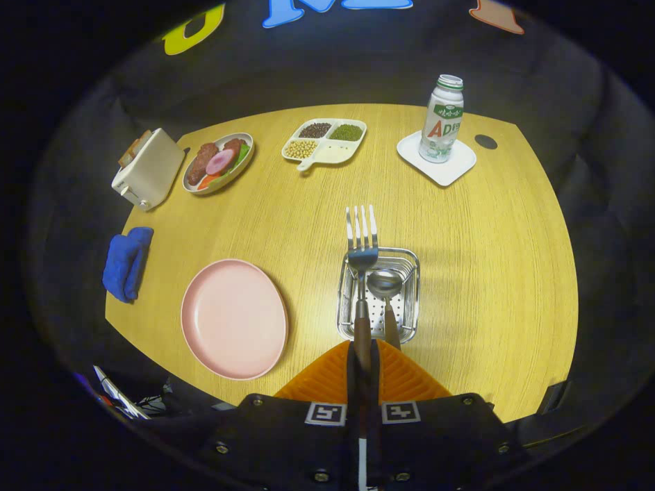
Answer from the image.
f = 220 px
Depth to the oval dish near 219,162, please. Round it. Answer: 45 cm
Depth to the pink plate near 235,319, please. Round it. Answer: 31 cm
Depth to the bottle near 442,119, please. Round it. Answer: 26 cm
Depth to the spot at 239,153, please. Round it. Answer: 45 cm
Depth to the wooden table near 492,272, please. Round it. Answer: 25 cm
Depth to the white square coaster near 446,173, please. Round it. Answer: 34 cm
